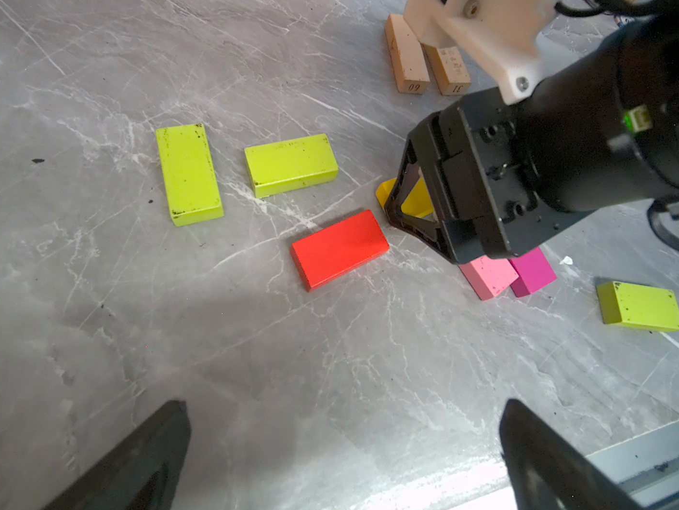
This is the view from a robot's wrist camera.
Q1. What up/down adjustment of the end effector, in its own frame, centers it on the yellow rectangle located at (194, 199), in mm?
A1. Up 15 mm

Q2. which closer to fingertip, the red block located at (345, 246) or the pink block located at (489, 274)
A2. The red block

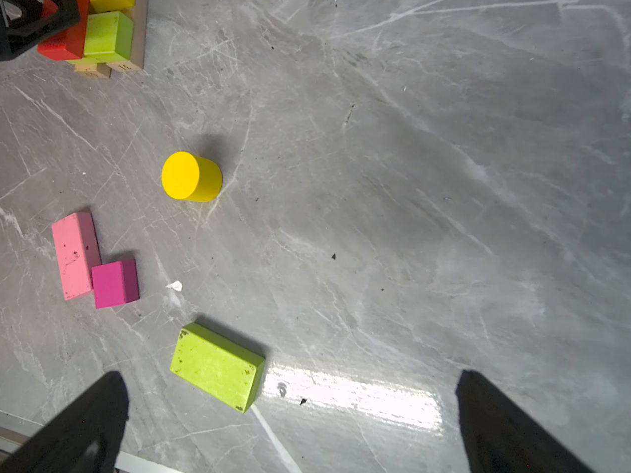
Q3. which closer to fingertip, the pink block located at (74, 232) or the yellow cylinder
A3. The yellow cylinder

